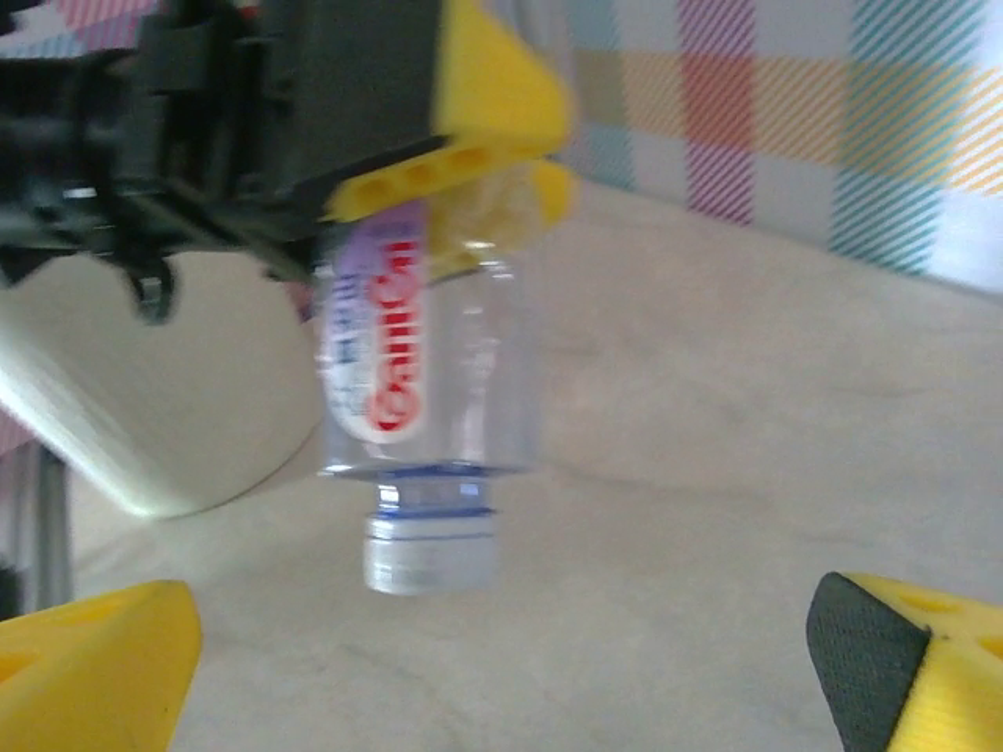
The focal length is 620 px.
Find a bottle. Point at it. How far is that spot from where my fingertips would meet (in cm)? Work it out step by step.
Where the fingertips would meet: at (504, 610), depth ≈ 9.3 cm
Bottle: at (427, 343), depth ≈ 14.5 cm
Ahead = object depth - fingertip depth = 14.5 - 9.3 = 5.2 cm
Right of the fingertips ≈ -1.7 cm
Down from the fingertips ≈ -4.3 cm
Total distance = sqrt(ahead^2 + right^2 + down^2) = sqrt(5.2^2 + (-1.7)^2 + (-4.3)^2) = 7.0 cm
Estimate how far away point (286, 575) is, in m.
0.448
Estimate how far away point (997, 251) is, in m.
0.461
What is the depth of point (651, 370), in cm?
51.4
